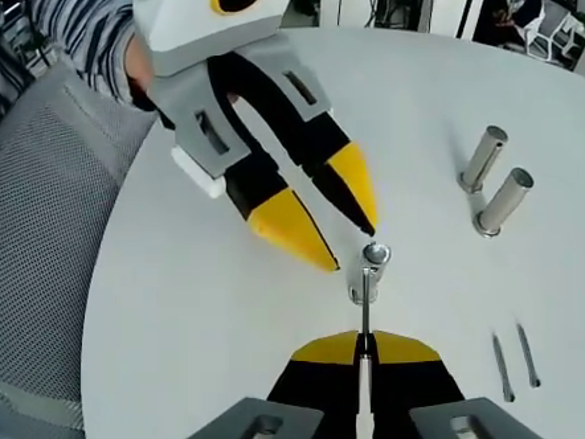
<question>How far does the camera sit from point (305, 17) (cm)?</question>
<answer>269.1 cm</answer>
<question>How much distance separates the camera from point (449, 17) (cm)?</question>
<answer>138.0 cm</answer>
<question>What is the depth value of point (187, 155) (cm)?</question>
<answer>12.0 cm</answer>
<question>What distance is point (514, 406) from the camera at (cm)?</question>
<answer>11.3 cm</answer>
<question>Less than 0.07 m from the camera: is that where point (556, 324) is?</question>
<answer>no</answer>
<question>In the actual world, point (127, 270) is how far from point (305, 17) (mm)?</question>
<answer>3456 mm</answer>
